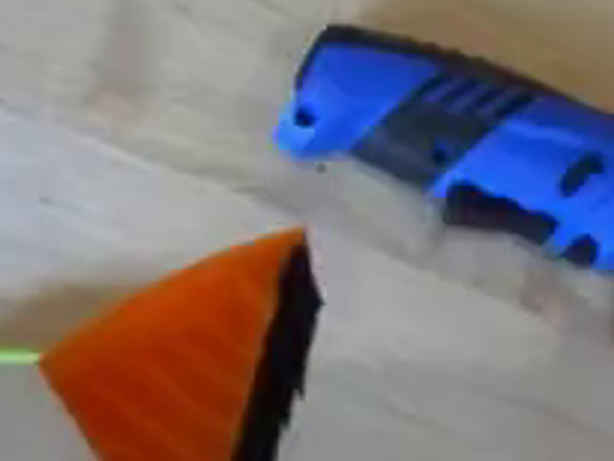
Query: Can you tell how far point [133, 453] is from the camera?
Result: Around 13.4 centimetres.
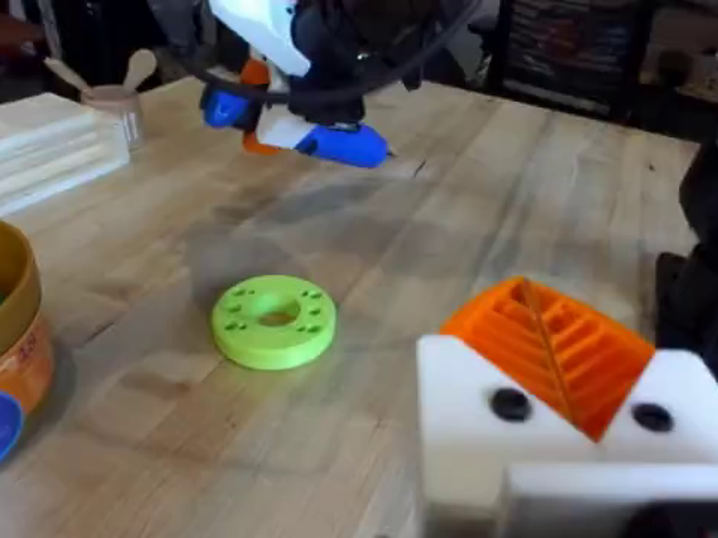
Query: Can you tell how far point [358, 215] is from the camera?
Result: Around 56.9 centimetres.
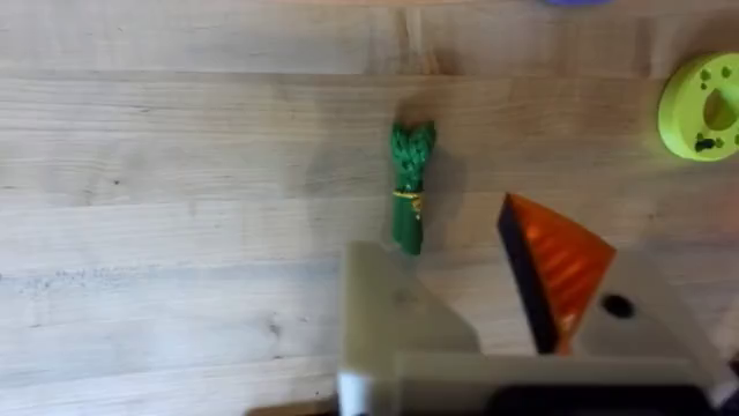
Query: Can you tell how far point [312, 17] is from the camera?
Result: Around 30.9 centimetres.
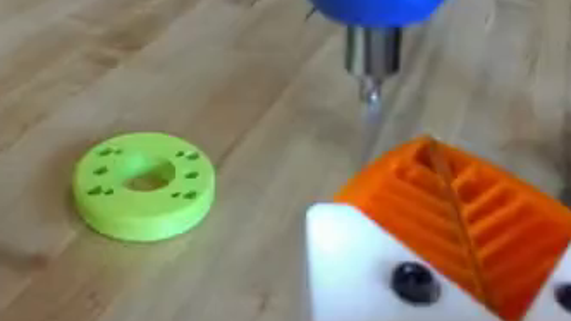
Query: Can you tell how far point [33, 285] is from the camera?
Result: Around 34.8 centimetres.
